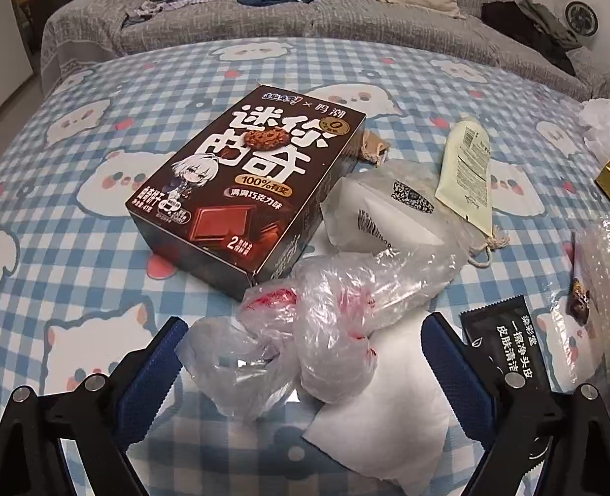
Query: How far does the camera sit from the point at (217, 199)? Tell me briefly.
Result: Maybe 15.1cm.
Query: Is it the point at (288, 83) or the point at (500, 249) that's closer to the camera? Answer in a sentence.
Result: The point at (500, 249) is nearer.
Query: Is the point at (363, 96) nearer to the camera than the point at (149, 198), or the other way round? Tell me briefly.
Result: Looks like the point at (149, 198).
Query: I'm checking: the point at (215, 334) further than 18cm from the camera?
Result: No
